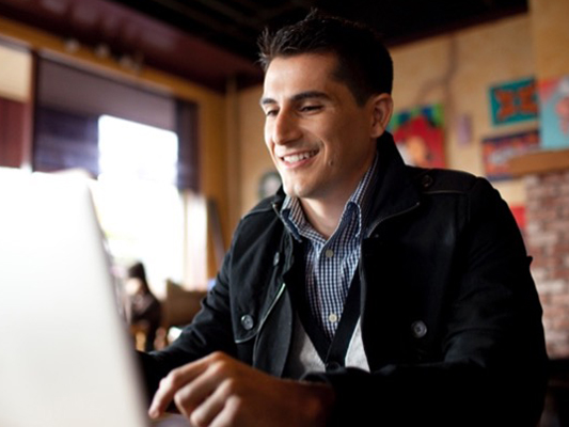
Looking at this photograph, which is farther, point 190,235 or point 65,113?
point 190,235

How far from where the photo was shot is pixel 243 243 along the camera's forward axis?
1.42 meters

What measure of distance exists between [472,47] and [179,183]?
10.9 ft

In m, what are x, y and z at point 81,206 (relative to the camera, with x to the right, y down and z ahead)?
(-0.15, -0.01, 0.45)

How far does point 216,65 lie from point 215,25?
2.04ft

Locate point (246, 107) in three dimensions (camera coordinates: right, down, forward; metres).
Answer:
(-0.46, -1.27, 7.43)

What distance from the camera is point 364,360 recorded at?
3.68 feet

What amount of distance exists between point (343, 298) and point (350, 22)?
0.62 metres

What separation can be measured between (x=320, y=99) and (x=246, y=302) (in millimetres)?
452

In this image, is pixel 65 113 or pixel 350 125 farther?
pixel 65 113

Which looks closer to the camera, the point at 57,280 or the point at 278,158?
the point at 57,280

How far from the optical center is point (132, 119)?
656 cm

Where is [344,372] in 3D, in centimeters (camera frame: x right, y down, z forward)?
(7, 18, 71)

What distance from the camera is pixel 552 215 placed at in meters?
4.33

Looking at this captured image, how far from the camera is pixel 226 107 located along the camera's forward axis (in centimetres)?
757

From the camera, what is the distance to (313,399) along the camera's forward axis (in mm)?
638

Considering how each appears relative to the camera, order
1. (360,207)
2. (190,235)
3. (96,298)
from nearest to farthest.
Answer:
1. (96,298)
2. (360,207)
3. (190,235)

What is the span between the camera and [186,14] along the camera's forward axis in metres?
6.09

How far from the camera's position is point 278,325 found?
1.23 metres

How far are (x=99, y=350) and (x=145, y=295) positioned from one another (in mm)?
4286

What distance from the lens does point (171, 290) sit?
449cm

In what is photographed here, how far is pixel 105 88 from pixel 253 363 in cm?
559

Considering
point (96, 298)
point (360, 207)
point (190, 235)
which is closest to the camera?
point (96, 298)
